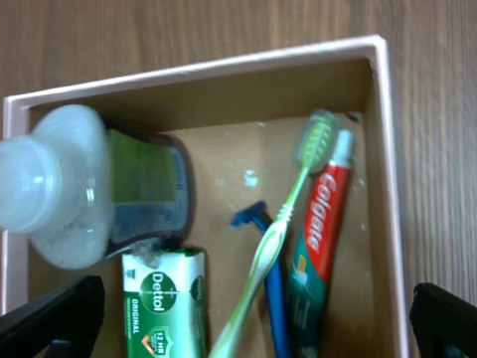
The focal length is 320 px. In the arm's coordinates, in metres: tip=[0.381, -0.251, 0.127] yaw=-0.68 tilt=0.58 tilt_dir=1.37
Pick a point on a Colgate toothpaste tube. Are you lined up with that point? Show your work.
Colgate toothpaste tube: at (308, 281)
Spot straight below the gripper: (306, 241)
Error right in the picture: about 0.002 m
Error up in the picture: about -0.026 m
Picture right, in the arm's axes = (cos(yaw), sin(yaw)) = (cos(-0.68), sin(-0.68)) = (0.778, -0.629)
Picture up, in the arm's axes = (-sin(yaw), cos(yaw)) = (0.629, 0.778)
Move = error right * picture right + error up * picture up = 0.002 * (0.778, -0.629) + (-0.026) * (0.629, 0.778) = (-0.015, -0.021) m
New position = tip + move = (0.381, -0.251) + (-0.015, -0.021) = (0.366, -0.272) m
Distance to move = sqrt((-0.015)^2 + (-0.021)^2) = 0.026 m
Lined up (within 0.02 m)? 0.026 >= 0.02, so no
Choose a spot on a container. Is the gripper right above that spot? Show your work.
Container: at (233, 103)
Spot straight below the gripper: (306, 241)
Error right in the picture: about -0.038 m
Error up in the picture: about 0.082 m
Picture right, in the arm's axes = (cos(yaw), sin(yaw)) = (cos(-0.68), sin(-0.68)) = (0.778, -0.629)
Picture up, in the arm's axes = (-sin(yaw), cos(yaw)) = (0.629, 0.778)
Move = error right * picture right + error up * picture up = -0.038 * (0.778, -0.629) + 0.082 * (0.629, 0.778) = (0.022, 0.088) m
New position = tip + move = (0.381, -0.251) + (0.022, 0.088) = (0.403, -0.163) m
Distance to move = sqrt(0.022^2 + 0.088^2) = 0.091 m
Lined up (within 0.02 m)? 0.091 >= 0.02, so no
